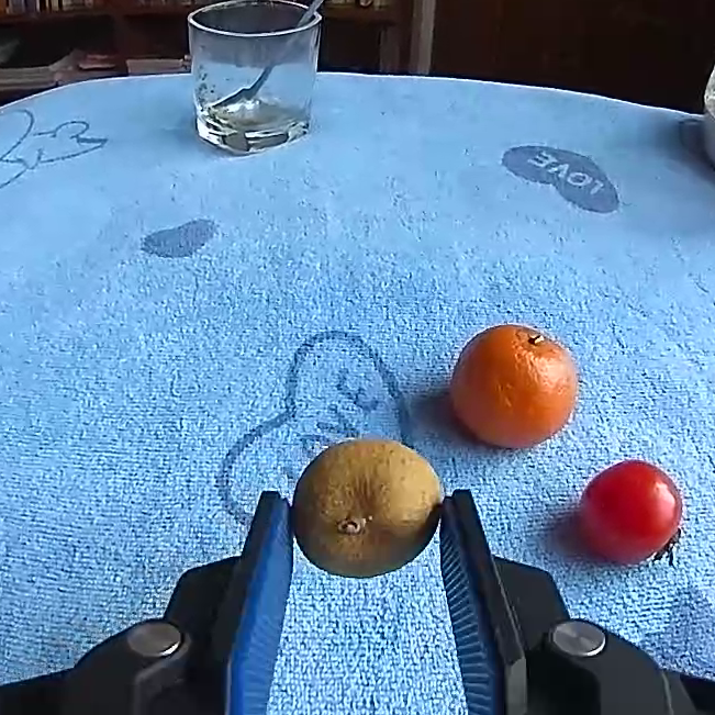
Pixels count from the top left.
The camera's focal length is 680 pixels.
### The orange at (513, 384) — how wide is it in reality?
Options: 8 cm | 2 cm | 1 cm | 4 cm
4 cm

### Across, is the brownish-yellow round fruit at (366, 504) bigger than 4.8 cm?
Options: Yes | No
No

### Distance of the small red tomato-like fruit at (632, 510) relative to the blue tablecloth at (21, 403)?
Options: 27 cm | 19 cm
19 cm

